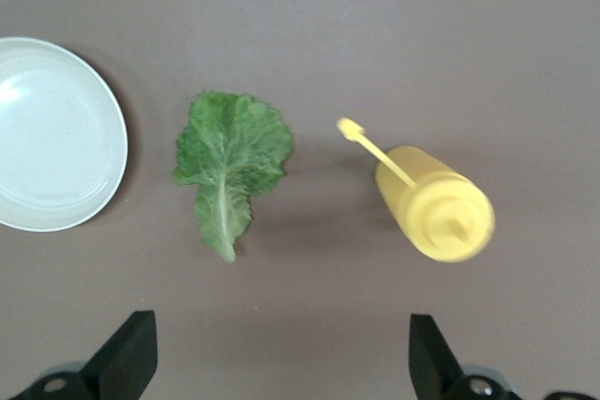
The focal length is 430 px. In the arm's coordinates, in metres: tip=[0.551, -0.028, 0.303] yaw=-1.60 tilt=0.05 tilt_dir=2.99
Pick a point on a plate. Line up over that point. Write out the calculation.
Plate: pixel (41, 133)
Spot straight below the gripper: (304, 175)
Offset right in the picture: about -0.279 m
Offset up in the picture: about 0.050 m
Picture right, in the arm's axes = (cos(yaw), sin(yaw)) = (cos(-1.60), sin(-1.60)) = (-0.029, -1.000)
Picture up, in the arm's axes = (-sin(yaw), cos(yaw)) = (1.000, -0.029)
Move = offset right * picture right + offset up * picture up = -0.279 * (-0.029, -1.000) + 0.050 * (1.000, -0.029) = (0.058, 0.278) m
Target = tip + move = (0.551, -0.028) + (0.058, 0.278) = (0.609, 0.250) m
Distance to move = sqrt(0.058^2 + 0.278^2) = 0.284 m
Lined up to begin with (within 0.02 m)? 0.284 >= 0.02, so no
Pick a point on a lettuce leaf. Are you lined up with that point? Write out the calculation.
Lettuce leaf: pixel (235, 144)
Spot straight below the gripper: (304, 175)
Offset right in the picture: about -0.070 m
Offset up in the picture: about 0.037 m
Picture right, in the arm's axes = (cos(yaw), sin(yaw)) = (cos(-1.60), sin(-1.60)) = (-0.029, -1.000)
Picture up, in the arm's axes = (-sin(yaw), cos(yaw)) = (1.000, -0.029)
Move = offset right * picture right + offset up * picture up = -0.070 * (-0.029, -1.000) + 0.037 * (1.000, -0.029) = (0.039, 0.069) m
Target = tip + move = (0.551, -0.028) + (0.039, 0.069) = (0.590, 0.041) m
Distance to move = sqrt(0.039^2 + 0.069^2) = 0.079 m
Lined up (within 0.02 m)? 0.079 >= 0.02, so no
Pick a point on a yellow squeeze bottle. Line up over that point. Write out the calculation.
Yellow squeeze bottle: pixel (440, 210)
Spot straight below the gripper: (304, 175)
Offset right in the picture: about 0.098 m
Offset up in the picture: about 0.007 m (as if seen from straight overhead; perspective puts the point's pixel below the landing spot)
Picture right, in the arm's axes = (cos(yaw), sin(yaw)) = (cos(-1.60), sin(-1.60)) = (-0.029, -1.000)
Picture up, in the arm's axes = (-sin(yaw), cos(yaw)) = (1.000, -0.029)
Move = offset right * picture right + offset up * picture up = 0.098 * (-0.029, -1.000) + 0.007 * (1.000, -0.029) = (0.004, -0.098) m
Target = tip + move = (0.551, -0.028) + (0.004, -0.098) = (0.555, -0.126) m
Distance to move = sqrt(0.004^2 + (-0.098)^2) = 0.098 m
Lined up to begin with (within 0.02 m)? 0.098 >= 0.02, so no
